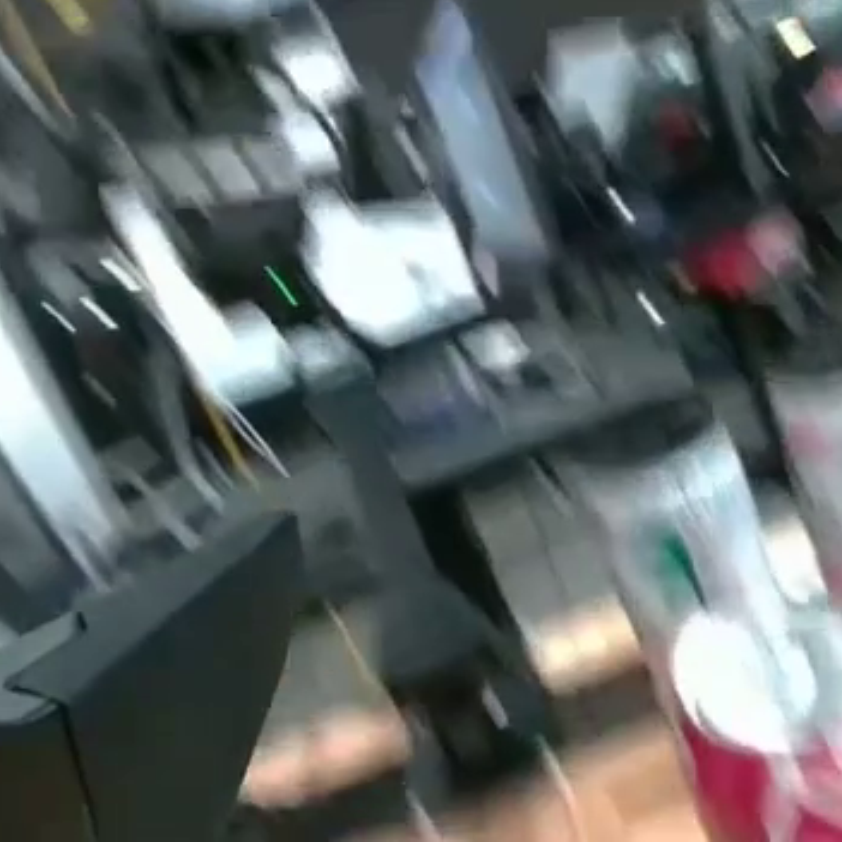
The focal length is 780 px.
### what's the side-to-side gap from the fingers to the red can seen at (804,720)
2.3 in right

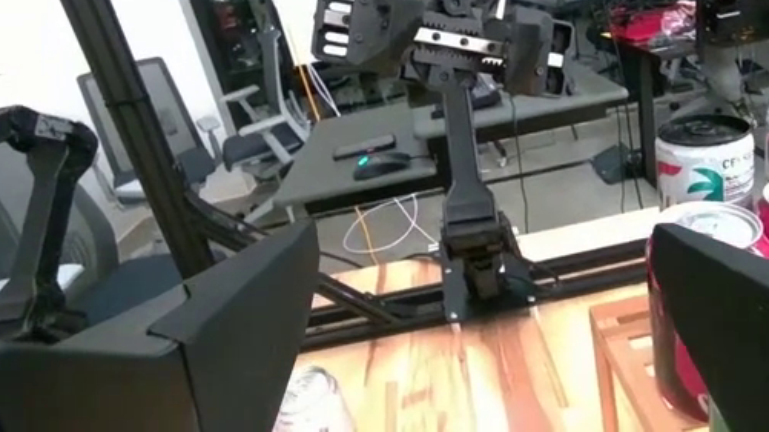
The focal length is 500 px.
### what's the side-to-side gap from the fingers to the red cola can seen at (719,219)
5.6 in right

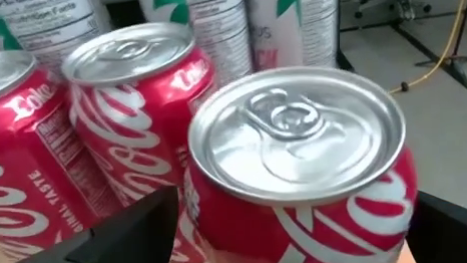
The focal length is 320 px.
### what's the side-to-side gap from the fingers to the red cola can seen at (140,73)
2.2 in left

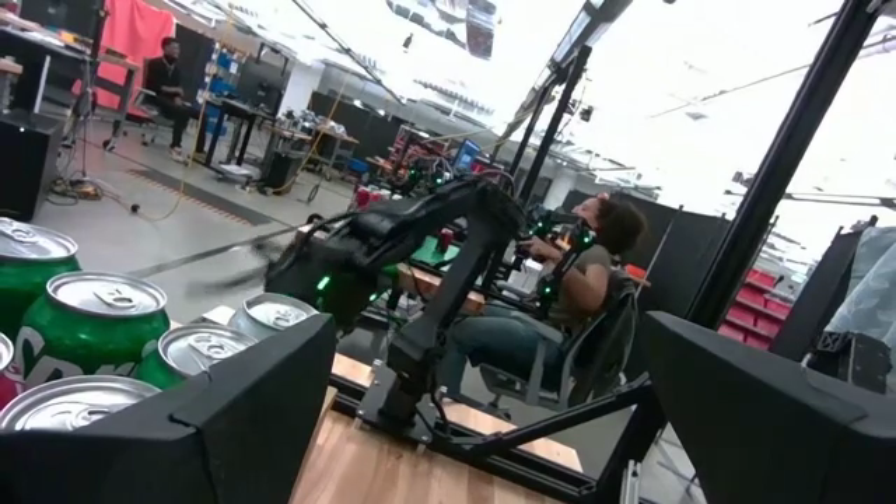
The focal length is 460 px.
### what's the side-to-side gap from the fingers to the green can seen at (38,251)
9.7 in left

